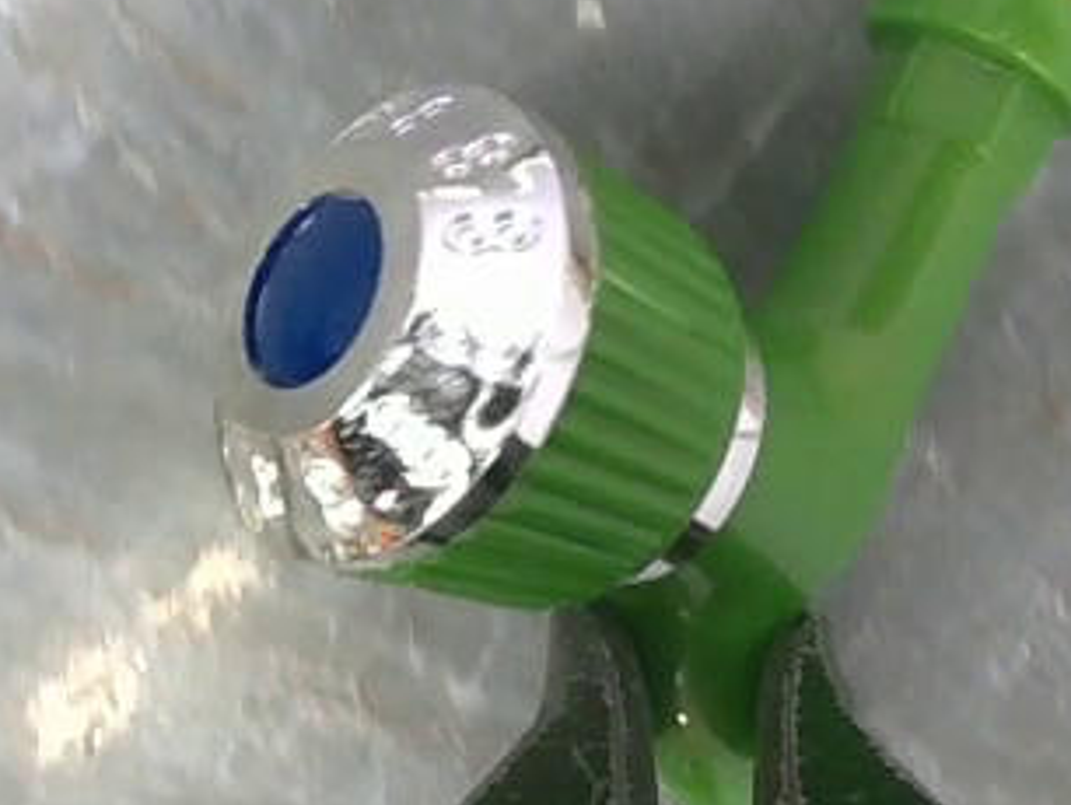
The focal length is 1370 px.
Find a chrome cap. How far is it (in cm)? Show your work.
Location: (414, 306)
Edge pixels: (331, 566), (490, 92)
Apparent size = √((490 − 331)² + (566 − 92)²) = 500 px
Physical size ≈ 3.7 cm
Distance = focal length × physical size / apparent size = 1370 × 3.7 / 500 = 10.1 cm
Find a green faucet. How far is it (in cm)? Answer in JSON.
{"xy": [509, 393], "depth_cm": 9.6}
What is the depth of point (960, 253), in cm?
13.9
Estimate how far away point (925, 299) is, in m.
0.137
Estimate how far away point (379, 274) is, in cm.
9.7
